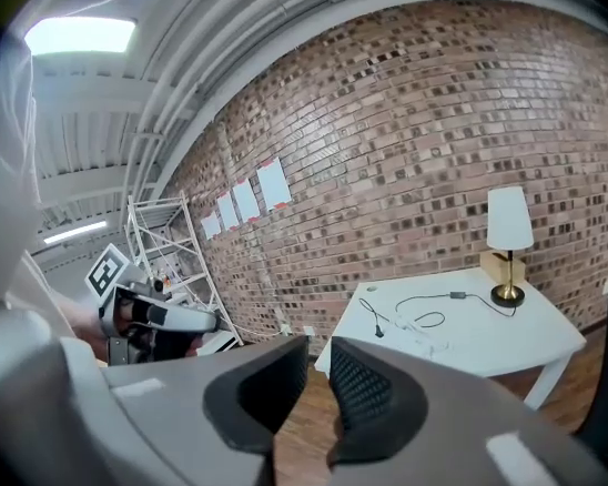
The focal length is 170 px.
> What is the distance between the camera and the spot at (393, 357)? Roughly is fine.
6 cm
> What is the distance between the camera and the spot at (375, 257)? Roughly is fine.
86 cm
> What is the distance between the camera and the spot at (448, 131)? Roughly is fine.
54 cm
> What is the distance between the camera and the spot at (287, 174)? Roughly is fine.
102 cm
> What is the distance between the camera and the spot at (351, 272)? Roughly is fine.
95 cm
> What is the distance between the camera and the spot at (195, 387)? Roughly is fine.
4 cm
